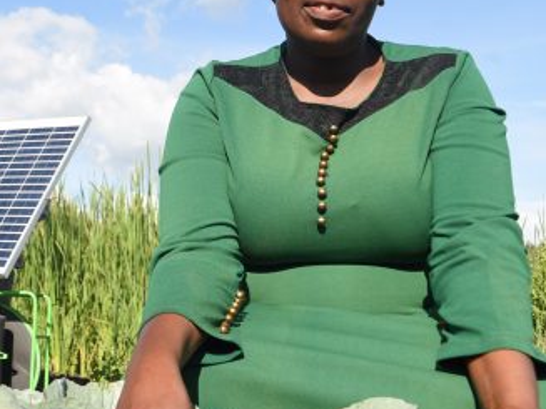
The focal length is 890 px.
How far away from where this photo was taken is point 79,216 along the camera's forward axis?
7477mm

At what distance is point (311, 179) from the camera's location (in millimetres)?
1696

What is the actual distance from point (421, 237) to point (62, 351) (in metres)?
5.34

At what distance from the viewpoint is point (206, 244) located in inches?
63.9

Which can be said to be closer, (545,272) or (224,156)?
(224,156)

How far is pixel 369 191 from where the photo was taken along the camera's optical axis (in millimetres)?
1659

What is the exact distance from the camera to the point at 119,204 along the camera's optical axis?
7.27 metres

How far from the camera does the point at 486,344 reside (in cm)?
138

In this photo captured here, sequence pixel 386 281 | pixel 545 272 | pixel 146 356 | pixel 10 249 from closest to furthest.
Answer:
pixel 146 356
pixel 386 281
pixel 10 249
pixel 545 272

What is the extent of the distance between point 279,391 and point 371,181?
1.40 feet

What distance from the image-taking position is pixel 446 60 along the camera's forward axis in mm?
1835

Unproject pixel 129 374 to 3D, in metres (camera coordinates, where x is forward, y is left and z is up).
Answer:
(1.36, 0.22, -0.26)

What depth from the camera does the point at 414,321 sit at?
63.5 inches

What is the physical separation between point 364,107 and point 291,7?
0.81 ft

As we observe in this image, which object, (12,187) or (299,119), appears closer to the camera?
(299,119)

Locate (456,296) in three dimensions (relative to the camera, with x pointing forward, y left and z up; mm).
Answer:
(1488, -299, -150)

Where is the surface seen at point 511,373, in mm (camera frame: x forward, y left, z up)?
(1333, -346, -245)

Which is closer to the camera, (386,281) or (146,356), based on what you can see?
(146,356)

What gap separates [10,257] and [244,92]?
2.74 metres

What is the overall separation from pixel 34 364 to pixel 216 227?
3250mm

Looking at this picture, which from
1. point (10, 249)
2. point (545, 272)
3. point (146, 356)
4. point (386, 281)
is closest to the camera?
point (146, 356)

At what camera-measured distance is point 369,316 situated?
1609mm

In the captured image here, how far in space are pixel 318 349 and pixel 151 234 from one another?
569 cm
